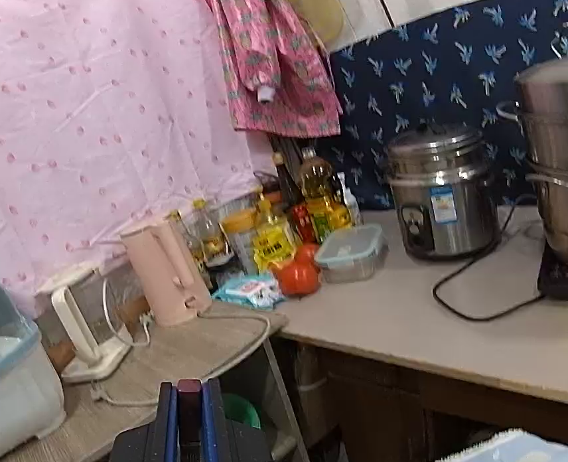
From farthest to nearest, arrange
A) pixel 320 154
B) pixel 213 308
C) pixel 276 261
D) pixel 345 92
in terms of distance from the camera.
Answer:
pixel 320 154 → pixel 345 92 → pixel 276 261 → pixel 213 308

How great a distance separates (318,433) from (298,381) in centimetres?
19.3

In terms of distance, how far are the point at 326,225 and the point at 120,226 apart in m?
0.539

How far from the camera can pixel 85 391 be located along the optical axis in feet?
2.367

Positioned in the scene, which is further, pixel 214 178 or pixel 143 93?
pixel 214 178

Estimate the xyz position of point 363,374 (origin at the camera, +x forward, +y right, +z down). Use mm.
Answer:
(883, 189, 313)

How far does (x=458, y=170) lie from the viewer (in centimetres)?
79.3

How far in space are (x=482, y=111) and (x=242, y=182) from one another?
735mm

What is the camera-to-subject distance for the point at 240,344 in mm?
753

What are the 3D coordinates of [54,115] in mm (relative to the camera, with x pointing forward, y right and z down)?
(855, -531, -300)

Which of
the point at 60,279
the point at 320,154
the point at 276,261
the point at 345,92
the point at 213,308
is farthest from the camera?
the point at 320,154

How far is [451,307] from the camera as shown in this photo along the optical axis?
701mm

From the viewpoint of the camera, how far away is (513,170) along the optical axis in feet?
3.159

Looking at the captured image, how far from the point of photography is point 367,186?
1.346 m

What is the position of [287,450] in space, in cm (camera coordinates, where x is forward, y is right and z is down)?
(91.8, 2.9, 53.4)

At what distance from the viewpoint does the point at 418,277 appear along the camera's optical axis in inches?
33.51

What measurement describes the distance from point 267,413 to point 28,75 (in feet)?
3.349

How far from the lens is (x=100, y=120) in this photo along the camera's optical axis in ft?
3.104

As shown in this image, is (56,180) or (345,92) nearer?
(56,180)

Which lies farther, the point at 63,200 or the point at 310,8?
the point at 310,8

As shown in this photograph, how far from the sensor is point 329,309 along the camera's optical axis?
84.0cm

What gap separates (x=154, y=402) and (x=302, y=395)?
0.465 meters

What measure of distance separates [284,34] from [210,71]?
0.851 feet
